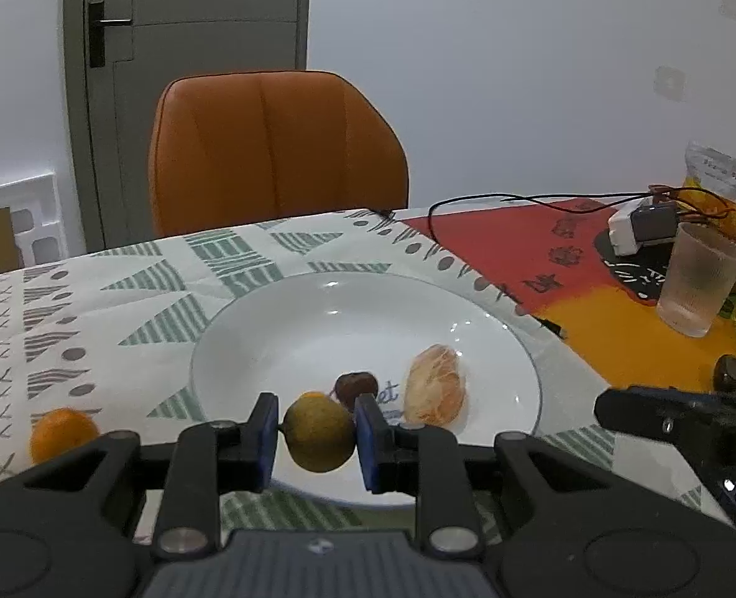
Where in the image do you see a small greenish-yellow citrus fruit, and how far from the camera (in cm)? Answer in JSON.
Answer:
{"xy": [319, 431], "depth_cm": 12.5}

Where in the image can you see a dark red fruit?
[355, 386]

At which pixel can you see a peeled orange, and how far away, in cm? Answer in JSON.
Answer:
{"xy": [434, 384], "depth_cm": 27.5}

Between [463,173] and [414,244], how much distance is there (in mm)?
721

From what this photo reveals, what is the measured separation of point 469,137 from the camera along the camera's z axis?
41.73 inches

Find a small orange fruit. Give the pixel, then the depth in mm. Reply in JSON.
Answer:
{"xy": [62, 433], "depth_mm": 190}

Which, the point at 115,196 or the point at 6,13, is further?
the point at 115,196

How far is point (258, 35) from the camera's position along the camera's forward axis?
143.3 cm

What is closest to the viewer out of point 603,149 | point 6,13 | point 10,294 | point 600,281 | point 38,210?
point 10,294

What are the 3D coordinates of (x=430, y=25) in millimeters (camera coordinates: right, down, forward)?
(178, -704, 1041)

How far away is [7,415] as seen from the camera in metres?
0.217

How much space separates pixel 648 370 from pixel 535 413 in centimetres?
19.2

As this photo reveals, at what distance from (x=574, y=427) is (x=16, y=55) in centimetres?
166.6

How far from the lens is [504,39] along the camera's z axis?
876mm

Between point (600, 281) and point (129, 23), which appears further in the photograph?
point (129, 23)

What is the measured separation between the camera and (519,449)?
0.092 metres

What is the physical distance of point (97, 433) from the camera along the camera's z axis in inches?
8.19

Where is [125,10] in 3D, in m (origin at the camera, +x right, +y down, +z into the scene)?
(-0.761, -0.947, 1.136)

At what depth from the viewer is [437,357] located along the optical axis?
296 mm

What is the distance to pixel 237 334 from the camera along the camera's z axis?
0.937 feet

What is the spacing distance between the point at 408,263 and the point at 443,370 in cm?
18.3

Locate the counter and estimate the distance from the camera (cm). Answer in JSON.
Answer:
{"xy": [12, 314], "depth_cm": 30.9}

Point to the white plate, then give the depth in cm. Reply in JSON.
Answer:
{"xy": [261, 328], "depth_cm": 30.1}
